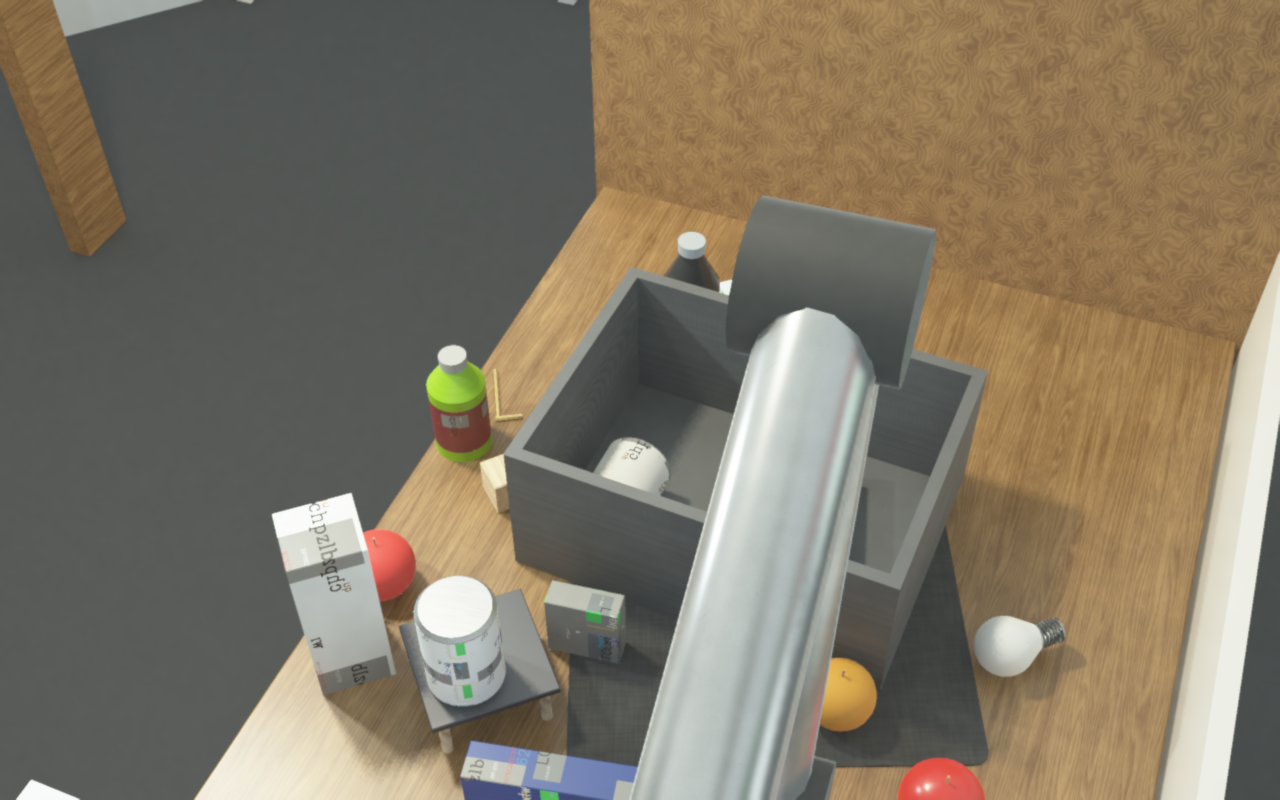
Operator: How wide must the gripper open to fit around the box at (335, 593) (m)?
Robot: 0.07 meters or so.
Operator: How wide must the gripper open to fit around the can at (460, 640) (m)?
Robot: 0.07 meters or so.
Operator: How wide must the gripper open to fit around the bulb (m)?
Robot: 0.05 meters or so.
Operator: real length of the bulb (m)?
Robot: Maybe 0.07 meters.
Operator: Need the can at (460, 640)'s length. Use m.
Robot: My estimate is 0.12 meters.
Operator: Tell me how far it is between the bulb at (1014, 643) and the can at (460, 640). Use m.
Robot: Around 0.53 meters.
